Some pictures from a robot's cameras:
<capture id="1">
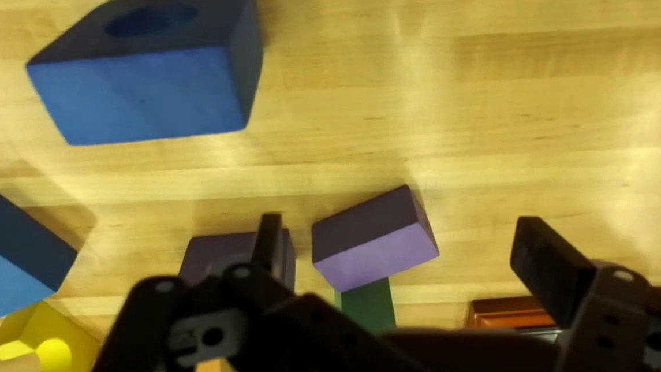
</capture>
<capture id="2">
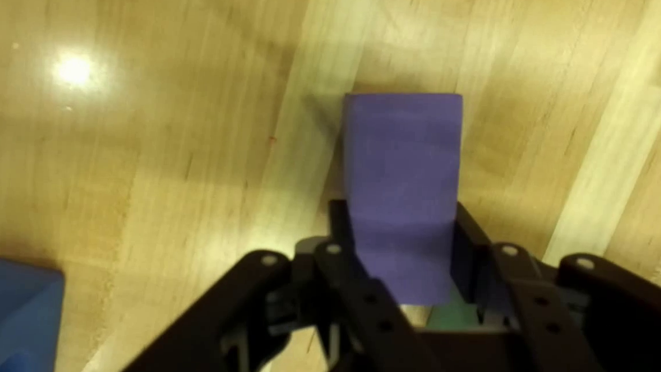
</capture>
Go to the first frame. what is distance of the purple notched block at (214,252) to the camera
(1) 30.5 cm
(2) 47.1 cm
1
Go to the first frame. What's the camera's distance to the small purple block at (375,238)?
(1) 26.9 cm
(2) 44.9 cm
1
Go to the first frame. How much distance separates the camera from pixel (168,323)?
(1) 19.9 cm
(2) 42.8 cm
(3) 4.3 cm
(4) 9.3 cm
4
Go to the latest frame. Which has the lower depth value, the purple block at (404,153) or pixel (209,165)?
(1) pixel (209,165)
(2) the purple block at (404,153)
2
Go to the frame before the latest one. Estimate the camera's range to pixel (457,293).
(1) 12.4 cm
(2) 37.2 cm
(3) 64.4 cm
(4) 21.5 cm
2
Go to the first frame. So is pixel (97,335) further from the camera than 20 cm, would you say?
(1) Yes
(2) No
1
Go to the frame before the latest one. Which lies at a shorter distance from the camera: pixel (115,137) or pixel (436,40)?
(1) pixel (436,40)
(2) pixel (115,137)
2
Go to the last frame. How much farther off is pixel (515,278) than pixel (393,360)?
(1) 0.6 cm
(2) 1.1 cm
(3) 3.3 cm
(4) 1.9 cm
3
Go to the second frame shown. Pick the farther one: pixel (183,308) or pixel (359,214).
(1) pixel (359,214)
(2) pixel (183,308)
2
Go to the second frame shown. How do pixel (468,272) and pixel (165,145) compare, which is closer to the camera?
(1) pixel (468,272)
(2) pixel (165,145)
1
